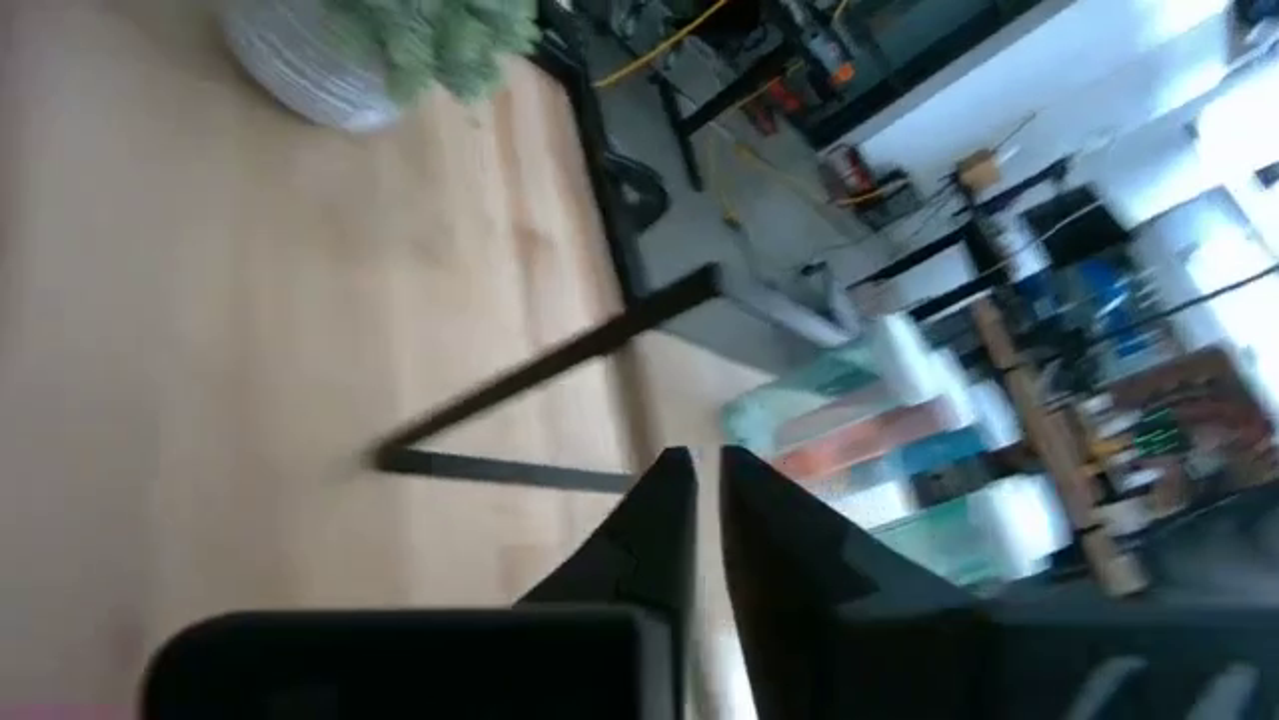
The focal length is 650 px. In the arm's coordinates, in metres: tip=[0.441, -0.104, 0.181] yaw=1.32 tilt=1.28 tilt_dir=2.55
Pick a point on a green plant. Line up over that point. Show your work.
Green plant: pixel (436, 41)
Going straight down, the gripper lands at: (237, 698)
Error right in the picture ≈ -0.059 m (as if seen from straight overhead; perspective puts the point's pixel right of the landing spot)
Error up in the picture ≈ 0.232 m
Picture right, in the arm's axes = (cos(yaw), sin(yaw)) = (cos(1.32), sin(1.32)) = (0.248, 0.969)
Picture up, in the arm's axes = (-sin(yaw), cos(yaw)) = (-0.969, 0.248)
Move = error right × picture right + error up × picture up = -0.059 × (0.248, 0.969) + 0.232 × (-0.969, 0.248) = (-0.239, 0.000) m
New position = tip + move = (0.441, -0.104) + (-0.239, 0.000) = (0.202, -0.104) m
Length of the move = √((-0.239)² + 0.000²) = 0.239 m
Lined up already (within 0.02 m)? 0.239 ≥ 0.02, so no
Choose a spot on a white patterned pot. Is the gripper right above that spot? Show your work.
White patterned pot: pixel (294, 61)
Going straight down, the gripper lands at: (237, 698)
Error right in the picture ≈ -0.097 m (as if seen from straight overhead; perspective puts the point's pixel right of the landing spot)
Error up in the picture ≈ 0.234 m
Picture right, in the arm's axes = (cos(yaw), sin(yaw)) = (cos(1.32), sin(1.32)) = (0.248, 0.969)
Picture up, in the arm's axes = (-sin(yaw), cos(yaw)) = (-0.969, 0.248)
Move = error right × picture right + error up × picture up = -0.097 × (0.248, 0.969) + 0.234 × (-0.969, 0.248) = (-0.251, -0.036) m
New position = tip + move = (0.441, -0.104) + (-0.251, -0.036) = (0.190, -0.140) m
Length of the move = √((-0.251)² + (-0.036)²) = 0.254 m
Lined up (within 0.02 m)? 0.254 ≥ 0.02, so no
